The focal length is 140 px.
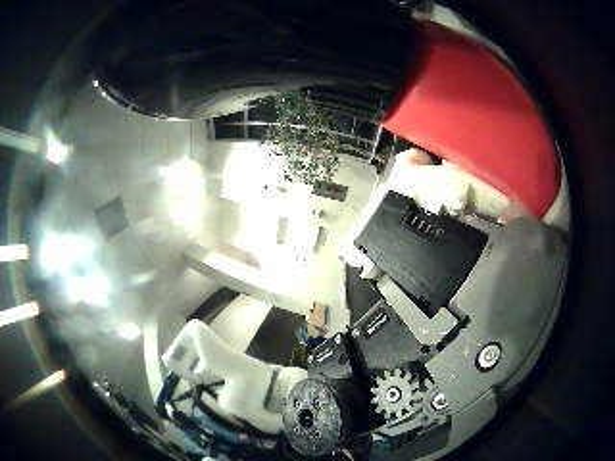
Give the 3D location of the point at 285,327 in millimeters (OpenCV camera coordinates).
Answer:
(-620, 3029, 3799)

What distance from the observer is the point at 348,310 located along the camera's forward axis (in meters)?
2.57

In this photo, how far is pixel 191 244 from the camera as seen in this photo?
3408 mm

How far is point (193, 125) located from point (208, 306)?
531.5 centimetres

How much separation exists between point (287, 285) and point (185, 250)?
2.97m

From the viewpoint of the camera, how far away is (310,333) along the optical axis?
2297mm

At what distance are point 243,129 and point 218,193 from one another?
5.864 ft

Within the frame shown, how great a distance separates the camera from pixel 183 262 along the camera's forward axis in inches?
125.06

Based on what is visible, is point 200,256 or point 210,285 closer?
point 200,256

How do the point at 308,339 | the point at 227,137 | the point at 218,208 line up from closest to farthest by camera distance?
1. the point at 308,339
2. the point at 227,137
3. the point at 218,208

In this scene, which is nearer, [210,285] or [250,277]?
[250,277]

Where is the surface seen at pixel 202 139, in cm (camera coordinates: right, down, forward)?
(-262.4, -223.7, 281.2)

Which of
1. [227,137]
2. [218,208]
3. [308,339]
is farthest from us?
[218,208]

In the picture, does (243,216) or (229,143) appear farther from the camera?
(243,216)

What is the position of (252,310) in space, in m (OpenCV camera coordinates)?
(-1.718, 2.687, 4.118)

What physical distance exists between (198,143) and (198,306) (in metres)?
4.93

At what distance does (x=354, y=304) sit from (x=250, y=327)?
125.02 inches

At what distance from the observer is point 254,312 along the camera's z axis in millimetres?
4072

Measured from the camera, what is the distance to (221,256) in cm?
352.8

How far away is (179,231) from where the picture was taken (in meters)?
2.95

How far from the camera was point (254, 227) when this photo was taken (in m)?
3.86

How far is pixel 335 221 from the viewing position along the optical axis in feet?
10.92

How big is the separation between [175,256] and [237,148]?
124.45 inches
